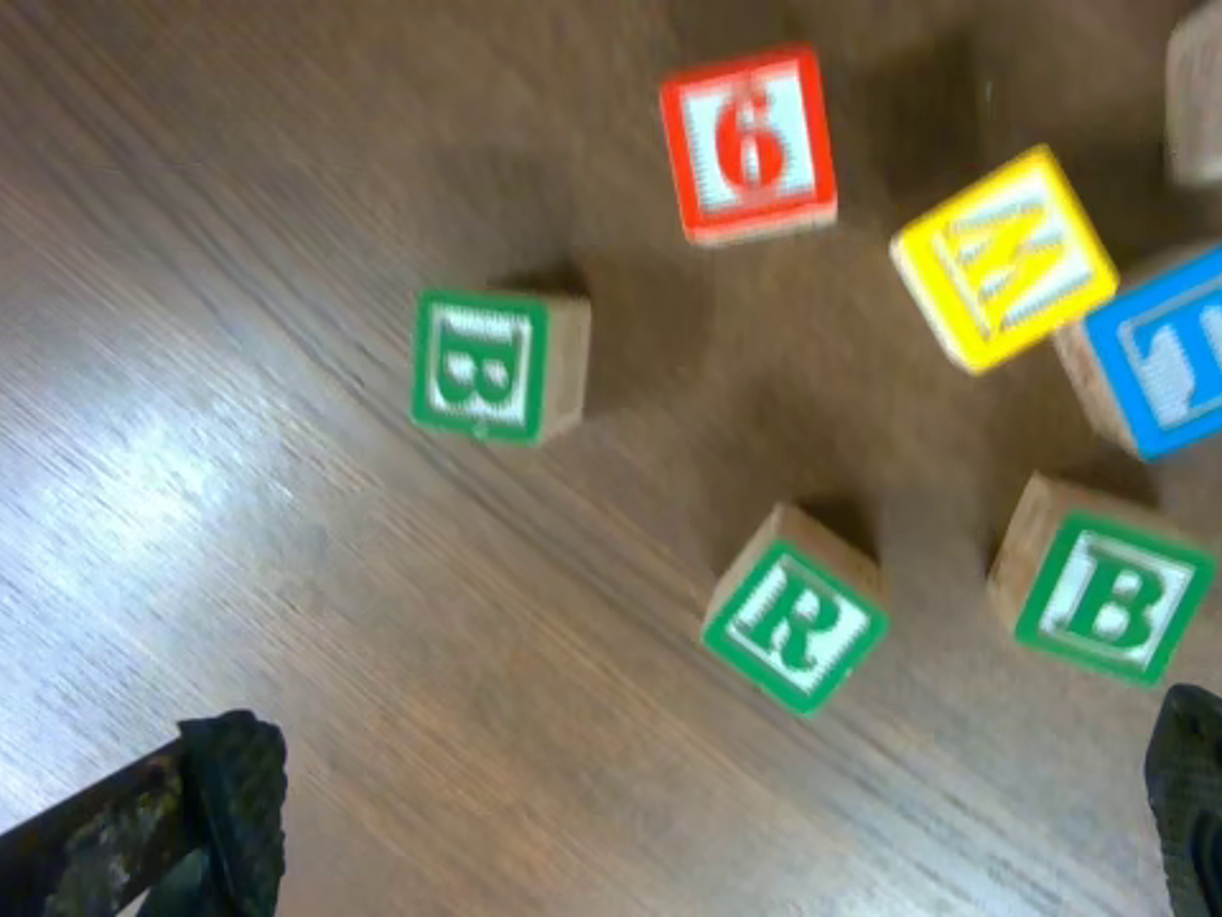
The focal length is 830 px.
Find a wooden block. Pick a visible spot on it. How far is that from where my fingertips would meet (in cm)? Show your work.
Where the fingertips would meet: at (682, 753), depth ≈ 9.5 cm
Wooden block: at (500, 342), depth ≈ 17.4 cm
Ahead = object depth - fingertip depth = 17.4 - 9.5 = 7.9 cm
Right of the fingertips ≈ -3.9 cm
Down from the fingertips ≈ -5.8 cm
Distance = sqrt(ahead^2 + right^2 + down^2) = sqrt(7.9^2 + (-3.9)^2 + (-5.8)^2) = 10.5 cm
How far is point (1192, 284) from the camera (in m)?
0.147
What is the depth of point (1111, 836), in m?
0.204
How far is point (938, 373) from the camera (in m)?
0.189
